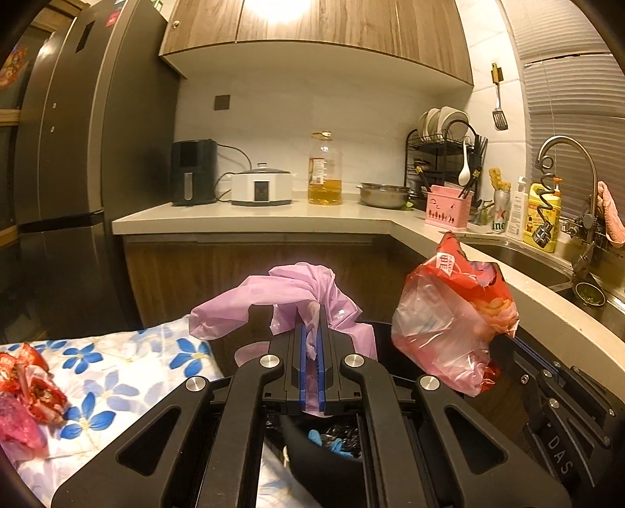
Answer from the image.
The z-distance from the camera to pixel (367, 370) is 0.073 m.
The distance between the lens and the purple bag at (297, 288) is 0.114 m.
Pixel (152, 307) lies at roughly 0.787 m from the camera.
Pixel (132, 141) lies at roughly 0.697 m from the camera.
The flowered tabletop at (128, 374) appears at a camera distance of 0.274 m.
The front-to-back separation from pixel (349, 252) back to pixel (369, 82) is 0.290 m.
The camera is separated from pixel (259, 51) by 0.788 m.
